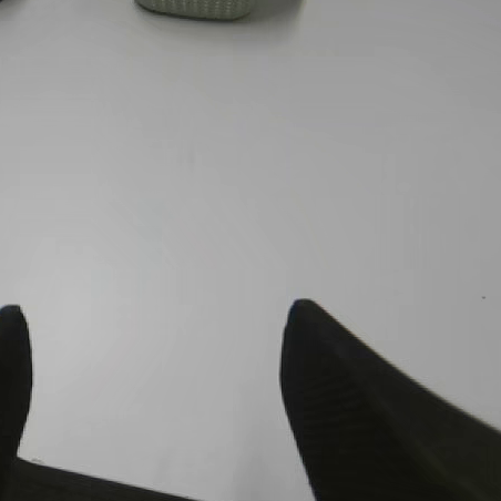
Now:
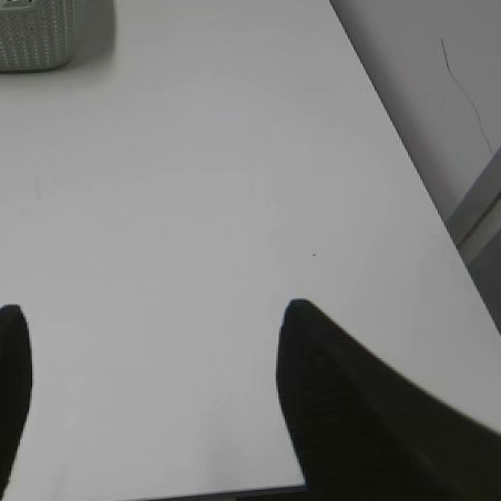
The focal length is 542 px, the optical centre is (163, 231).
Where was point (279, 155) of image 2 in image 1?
[464, 168]
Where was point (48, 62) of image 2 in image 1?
[227, 11]
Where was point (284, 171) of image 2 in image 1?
[465, 188]
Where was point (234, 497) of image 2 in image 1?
out of view
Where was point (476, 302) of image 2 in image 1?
out of view
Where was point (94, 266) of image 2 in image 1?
[232, 250]
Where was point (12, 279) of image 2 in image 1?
[150, 244]
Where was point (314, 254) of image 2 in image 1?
[478, 294]
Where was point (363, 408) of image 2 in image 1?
on the gripper
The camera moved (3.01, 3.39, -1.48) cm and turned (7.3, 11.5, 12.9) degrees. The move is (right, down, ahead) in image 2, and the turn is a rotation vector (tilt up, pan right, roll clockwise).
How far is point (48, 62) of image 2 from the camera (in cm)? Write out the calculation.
Match in image 1: (227, 11)
Lens distortion: small
Without the rotation = (227, 11) rotated by (-7.3, -11.5, -12.9) degrees = (77, 90)
Shift in x = 77 - 48 = 29 px
Pixels from centre = 77 - 163 = -86 px
Depth = (focal length * move right - pixels from centre * move ahead) / shift = (542 * 3.01 - (-86) * (-1.48)) / 29 = (1631.42 - 127.28) / 29 = 1504.14 / 29 = 51.9 cm
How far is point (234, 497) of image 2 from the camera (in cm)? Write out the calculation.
Match in image 1: out of view, so can't triangulate
Estimated depth ~ 31.2 cm
